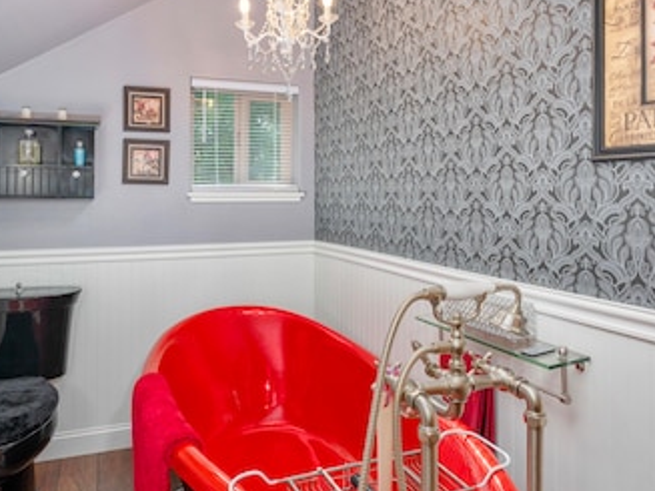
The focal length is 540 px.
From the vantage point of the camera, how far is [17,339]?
8.14 feet

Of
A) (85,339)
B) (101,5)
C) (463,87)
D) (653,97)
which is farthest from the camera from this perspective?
(85,339)

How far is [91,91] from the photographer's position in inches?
111

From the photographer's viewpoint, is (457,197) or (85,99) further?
(85,99)

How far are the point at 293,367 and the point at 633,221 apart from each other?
1.76m

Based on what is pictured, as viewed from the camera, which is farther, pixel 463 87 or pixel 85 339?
pixel 85 339

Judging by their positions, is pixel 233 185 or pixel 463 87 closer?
pixel 463 87

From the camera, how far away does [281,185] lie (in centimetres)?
331

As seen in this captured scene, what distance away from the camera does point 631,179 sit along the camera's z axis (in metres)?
1.37

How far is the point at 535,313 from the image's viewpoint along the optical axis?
1680 millimetres

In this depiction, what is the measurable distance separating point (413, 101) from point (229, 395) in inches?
64.0

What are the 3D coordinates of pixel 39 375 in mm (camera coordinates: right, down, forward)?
(-1349, 599, 2550)

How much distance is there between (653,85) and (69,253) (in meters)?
2.68

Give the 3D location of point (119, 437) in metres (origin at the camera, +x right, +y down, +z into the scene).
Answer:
(-1.13, 1.03, 2.99)

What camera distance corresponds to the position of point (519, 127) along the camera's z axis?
5.64 feet

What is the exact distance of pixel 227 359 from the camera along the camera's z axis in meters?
2.68

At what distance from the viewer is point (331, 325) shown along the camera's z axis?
10.2ft

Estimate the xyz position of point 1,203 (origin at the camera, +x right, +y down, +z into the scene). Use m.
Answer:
(-1.67, -0.22, 2.72)

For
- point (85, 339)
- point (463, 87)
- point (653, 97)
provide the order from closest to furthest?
1. point (653, 97)
2. point (463, 87)
3. point (85, 339)

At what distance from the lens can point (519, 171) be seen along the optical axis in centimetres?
173

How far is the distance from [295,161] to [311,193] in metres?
0.22

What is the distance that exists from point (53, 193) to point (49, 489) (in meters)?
1.41

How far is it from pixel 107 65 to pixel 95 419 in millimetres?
1907
